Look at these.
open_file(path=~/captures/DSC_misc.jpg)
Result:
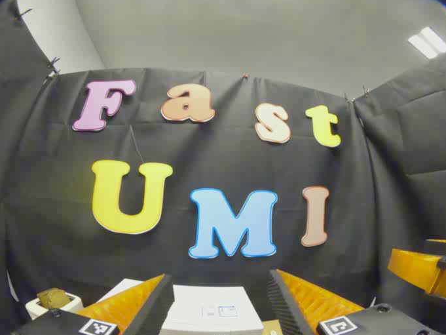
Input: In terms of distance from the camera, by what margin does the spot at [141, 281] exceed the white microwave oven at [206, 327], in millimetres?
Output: 328
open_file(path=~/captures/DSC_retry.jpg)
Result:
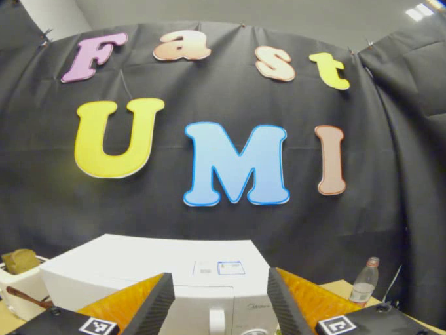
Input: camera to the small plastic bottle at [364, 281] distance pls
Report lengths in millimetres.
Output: 370
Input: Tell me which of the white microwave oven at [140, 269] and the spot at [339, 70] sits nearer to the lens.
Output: white microwave oven at [140, 269]
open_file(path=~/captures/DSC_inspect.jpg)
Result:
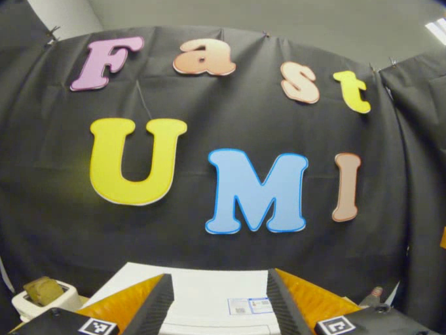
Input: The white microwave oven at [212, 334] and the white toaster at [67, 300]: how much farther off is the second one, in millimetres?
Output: 83
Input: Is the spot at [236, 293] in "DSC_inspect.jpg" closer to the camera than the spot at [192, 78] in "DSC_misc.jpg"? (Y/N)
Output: Y
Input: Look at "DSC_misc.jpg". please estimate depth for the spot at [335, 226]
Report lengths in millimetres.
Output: 928
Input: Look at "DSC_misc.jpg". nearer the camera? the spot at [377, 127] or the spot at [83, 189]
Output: spot at [83, 189]
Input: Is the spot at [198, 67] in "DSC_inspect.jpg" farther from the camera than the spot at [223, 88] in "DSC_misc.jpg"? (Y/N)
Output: N
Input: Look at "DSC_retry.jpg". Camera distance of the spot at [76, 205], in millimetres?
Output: 589
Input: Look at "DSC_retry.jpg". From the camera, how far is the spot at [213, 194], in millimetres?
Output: 700
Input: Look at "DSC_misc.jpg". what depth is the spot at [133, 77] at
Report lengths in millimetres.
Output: 1013
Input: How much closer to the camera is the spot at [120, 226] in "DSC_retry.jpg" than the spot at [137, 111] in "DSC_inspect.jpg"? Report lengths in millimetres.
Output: 94
